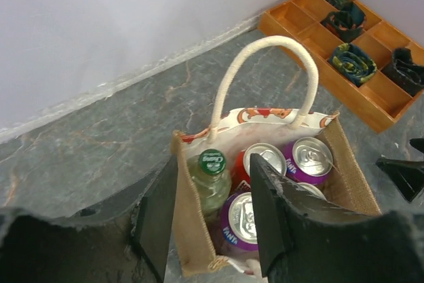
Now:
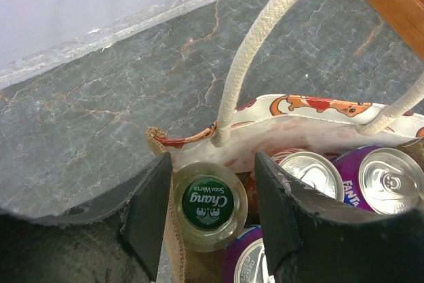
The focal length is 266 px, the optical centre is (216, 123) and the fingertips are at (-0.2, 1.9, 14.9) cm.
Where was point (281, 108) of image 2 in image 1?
[243, 118]
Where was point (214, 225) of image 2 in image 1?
[217, 171]
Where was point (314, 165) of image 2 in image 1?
[266, 151]
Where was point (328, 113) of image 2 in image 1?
[270, 118]
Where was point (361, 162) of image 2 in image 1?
[293, 146]
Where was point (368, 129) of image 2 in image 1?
[293, 124]
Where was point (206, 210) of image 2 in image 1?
[212, 164]
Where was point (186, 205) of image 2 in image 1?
[201, 163]
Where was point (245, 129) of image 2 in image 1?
[224, 134]
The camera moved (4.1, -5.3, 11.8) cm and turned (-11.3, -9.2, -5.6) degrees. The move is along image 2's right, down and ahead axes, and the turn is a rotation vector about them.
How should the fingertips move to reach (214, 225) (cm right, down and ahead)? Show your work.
Match in image 1: (217, 171)
Lens distortion: small
Without the rotation = (217, 171) rotated by (11.3, 9.2, 5.6) degrees = (258, 120)
Disparity in y = 120 - 225 = -105 px
Pixels from centre = 120 - 123 = -3 px
Depth = (focal length · move down - pixels from centre · move ahead) / disparity = (266 · (-5.3) - (-3) · 11.8) / (-105) = (-1409.8 - (-35.4)) / (-105) = -1374.4 / (-105) = 13.1 cm
Right of the camera = (x - centre x) · depth / focal length = (214 - 216) · 13.1 / 266 = -0.1 cm
Down from the camera = (y - centre y) · depth / focal length = (225 - 123) · 13.1 / 266 = 5.0 cm
From the fingertips = (right, down, depth) - fingertips = (-0.1, 5.0, 13.1) - (-0.2, 1.9, 14.9) = (0.1, 3.1, -1.8) cm
Is that point where the fingertips would close? maybe
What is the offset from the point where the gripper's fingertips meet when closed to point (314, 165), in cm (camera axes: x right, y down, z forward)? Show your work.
Match in image 1: (266, 151)
Lens distortion: small
Without the rotation = (266, 151) rotated by (11.3, 9.2, 5.6) degrees = (311, 106)
Disparity in y = 106 - 165 = -59 px
Pixels from centre = 106 - 123 = -17 px
Depth = (focal length · move down - pixels from centre · move ahead) / disparity = (266 · (-5.3) - (-17) · 11.8) / (-59) = (-1409.8 - (-200.6)) / (-59) = -1209.2 / (-59) = 20.5 cm
Right of the camera = (x - centre x) · depth / focal length = (314 - 216) · 20.5 / 266 = 7.6 cm
Down from the camera = (y - centre y) · depth / focal length = (165 - 123) · 20.5 / 266 = 3.2 cm
From the fingertips = (right, down, depth) - fingertips = (7.6, 3.2, 20.5) - (-0.2, 1.9, 14.9) = (7.8, 1.3, 5.6) cm
Is that point where the fingertips would close? no
